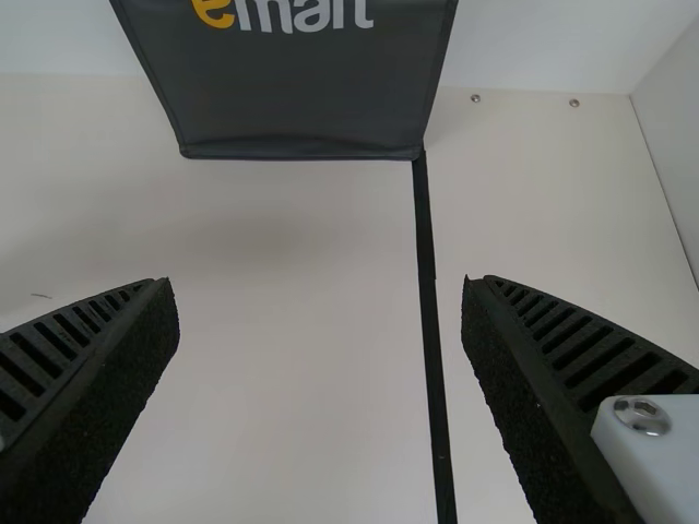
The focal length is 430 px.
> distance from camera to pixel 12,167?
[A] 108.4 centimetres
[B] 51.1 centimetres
B
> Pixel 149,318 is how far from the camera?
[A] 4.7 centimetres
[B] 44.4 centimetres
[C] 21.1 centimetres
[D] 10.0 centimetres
D
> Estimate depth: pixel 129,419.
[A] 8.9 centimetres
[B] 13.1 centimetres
A
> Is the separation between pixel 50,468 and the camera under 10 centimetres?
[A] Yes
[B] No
A
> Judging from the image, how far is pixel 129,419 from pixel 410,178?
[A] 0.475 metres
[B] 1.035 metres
A
